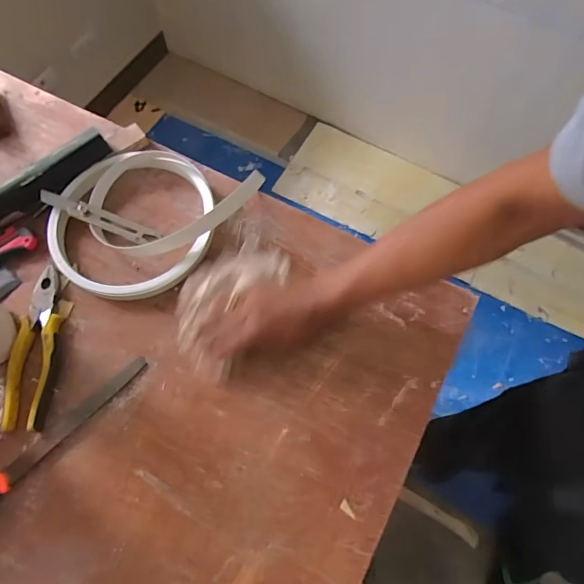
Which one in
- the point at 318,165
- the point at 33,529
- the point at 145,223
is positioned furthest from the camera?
the point at 318,165

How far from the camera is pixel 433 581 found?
1.10 m

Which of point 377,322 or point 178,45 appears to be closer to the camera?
point 377,322

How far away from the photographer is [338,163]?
1.60 m

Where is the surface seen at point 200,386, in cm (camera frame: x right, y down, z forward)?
(-11.4, 11.7, 53.9)

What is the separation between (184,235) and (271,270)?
0.419ft

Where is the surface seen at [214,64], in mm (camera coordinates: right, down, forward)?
(-311, -912, 1728)

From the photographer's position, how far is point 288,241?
2.023 ft

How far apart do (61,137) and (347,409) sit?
60.7cm

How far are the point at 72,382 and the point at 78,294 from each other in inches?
4.64

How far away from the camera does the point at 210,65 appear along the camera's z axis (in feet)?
5.72

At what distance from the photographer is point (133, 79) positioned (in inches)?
73.93

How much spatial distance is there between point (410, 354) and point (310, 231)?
0.719 feet

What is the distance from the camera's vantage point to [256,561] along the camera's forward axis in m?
0.47

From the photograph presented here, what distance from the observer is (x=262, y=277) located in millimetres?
572

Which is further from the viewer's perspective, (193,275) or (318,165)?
(318,165)

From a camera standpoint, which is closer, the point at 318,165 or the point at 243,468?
the point at 243,468

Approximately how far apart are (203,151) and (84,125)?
0.97m

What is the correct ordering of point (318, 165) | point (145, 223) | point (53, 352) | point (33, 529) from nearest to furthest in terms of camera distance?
point (33, 529), point (53, 352), point (145, 223), point (318, 165)

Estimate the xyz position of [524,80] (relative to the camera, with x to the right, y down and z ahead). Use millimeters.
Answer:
(678, -618, 1260)

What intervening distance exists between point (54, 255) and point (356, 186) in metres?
1.16

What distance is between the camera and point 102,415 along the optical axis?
0.53 m

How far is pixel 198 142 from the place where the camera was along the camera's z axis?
1.64 metres
